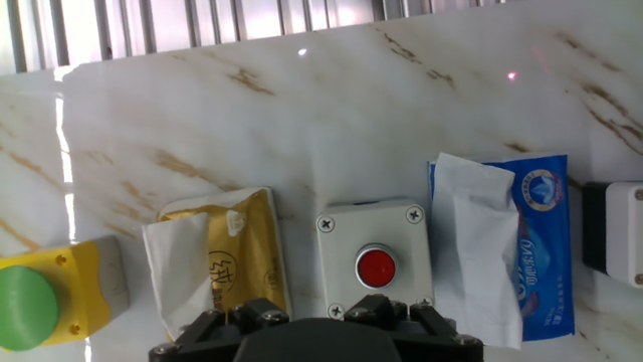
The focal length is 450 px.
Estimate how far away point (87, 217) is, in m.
0.403
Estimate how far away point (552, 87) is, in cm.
37.9
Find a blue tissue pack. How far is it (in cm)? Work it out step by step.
Pixel: (541, 278)
Edges: (525, 159), (547, 338)
Apparent size = sqrt((547 - 525)^2 + (338 - 159)^2) = 180 px
Real size: about 13.5 cm
Depth = focal length * real size / apparent size = 450 * 13.5 / 180 = 33.8 cm
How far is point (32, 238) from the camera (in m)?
0.407
